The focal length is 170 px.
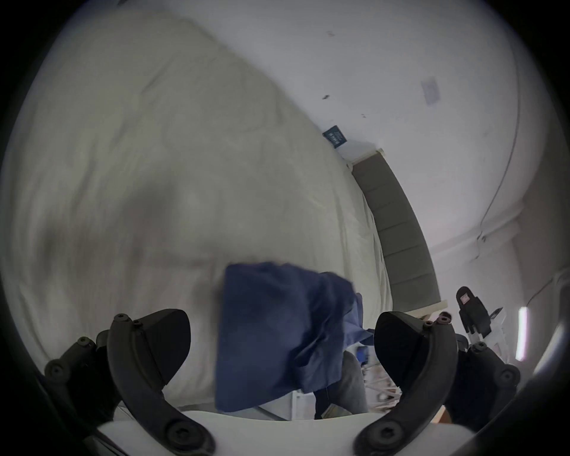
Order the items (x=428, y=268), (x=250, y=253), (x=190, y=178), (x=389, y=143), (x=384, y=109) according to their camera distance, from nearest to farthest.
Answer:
(x=190, y=178) → (x=250, y=253) → (x=428, y=268) → (x=384, y=109) → (x=389, y=143)

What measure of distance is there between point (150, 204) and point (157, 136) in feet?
0.292

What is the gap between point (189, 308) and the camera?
0.122 m

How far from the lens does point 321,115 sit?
0.962 m

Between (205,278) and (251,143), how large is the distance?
24.5 cm

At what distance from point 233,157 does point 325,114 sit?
1049 millimetres

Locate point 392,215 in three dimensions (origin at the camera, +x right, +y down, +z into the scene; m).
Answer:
(0.646, -0.078, 0.887)

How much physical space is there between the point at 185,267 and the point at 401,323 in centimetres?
16.3

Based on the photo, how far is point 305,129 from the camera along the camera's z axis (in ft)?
2.144

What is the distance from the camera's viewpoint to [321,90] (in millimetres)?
806

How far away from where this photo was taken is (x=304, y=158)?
1.538 feet

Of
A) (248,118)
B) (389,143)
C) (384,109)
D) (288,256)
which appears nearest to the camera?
(288,256)

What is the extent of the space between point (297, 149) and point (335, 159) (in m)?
0.553

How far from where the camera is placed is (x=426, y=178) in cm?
143.1

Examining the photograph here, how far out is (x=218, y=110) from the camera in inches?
9.30

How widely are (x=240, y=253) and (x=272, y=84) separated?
87.4cm

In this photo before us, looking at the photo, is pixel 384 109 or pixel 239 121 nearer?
pixel 239 121

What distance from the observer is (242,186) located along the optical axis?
228 millimetres

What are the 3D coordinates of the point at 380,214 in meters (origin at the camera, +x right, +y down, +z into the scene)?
(0.591, -0.092, 0.943)

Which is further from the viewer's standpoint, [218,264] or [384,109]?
[384,109]

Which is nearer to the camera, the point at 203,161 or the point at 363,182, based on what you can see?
the point at 203,161

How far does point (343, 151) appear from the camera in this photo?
48.32 inches

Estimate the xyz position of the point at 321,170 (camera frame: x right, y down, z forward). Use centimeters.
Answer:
(12.9, -20.4, 56.3)
